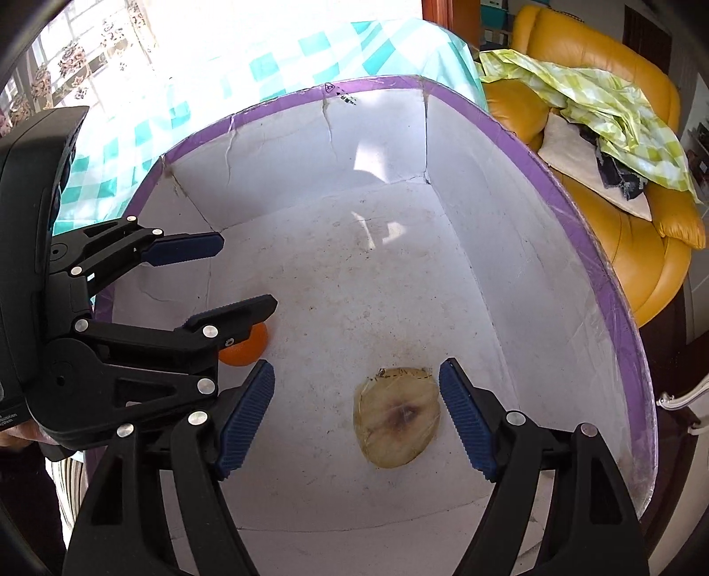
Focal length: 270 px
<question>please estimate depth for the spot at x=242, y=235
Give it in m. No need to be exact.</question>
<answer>about 0.26 m</answer>
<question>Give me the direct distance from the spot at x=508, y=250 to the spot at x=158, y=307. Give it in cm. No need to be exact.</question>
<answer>about 25 cm</answer>
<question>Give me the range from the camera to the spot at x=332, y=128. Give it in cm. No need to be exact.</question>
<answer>about 21 cm</answer>
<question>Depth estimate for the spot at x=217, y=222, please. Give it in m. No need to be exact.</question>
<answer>about 0.26 m</answer>
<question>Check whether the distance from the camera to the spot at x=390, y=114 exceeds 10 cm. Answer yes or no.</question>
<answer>yes</answer>
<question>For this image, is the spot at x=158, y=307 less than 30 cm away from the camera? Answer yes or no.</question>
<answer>yes</answer>
